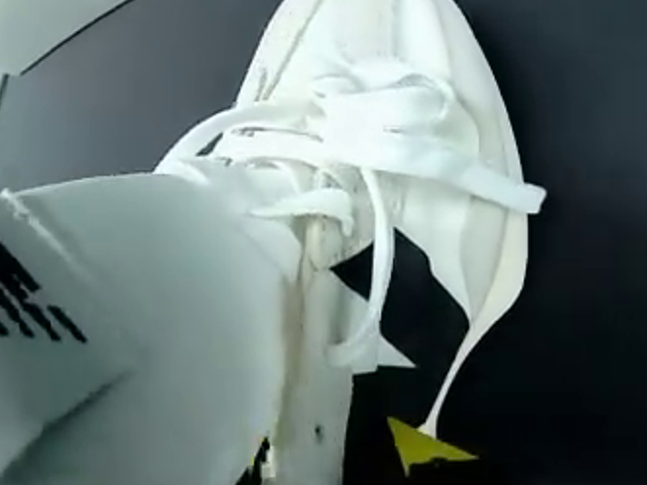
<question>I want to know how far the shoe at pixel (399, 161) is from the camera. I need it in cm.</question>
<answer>9.6 cm</answer>
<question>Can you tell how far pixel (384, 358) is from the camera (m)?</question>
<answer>0.104 m</answer>
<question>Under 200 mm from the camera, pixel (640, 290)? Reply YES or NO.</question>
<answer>YES</answer>
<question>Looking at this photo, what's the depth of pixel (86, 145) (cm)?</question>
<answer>31.1 cm</answer>
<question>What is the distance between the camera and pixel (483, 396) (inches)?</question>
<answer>5.9 in</answer>
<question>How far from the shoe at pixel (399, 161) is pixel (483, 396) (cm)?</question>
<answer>10.8 cm</answer>
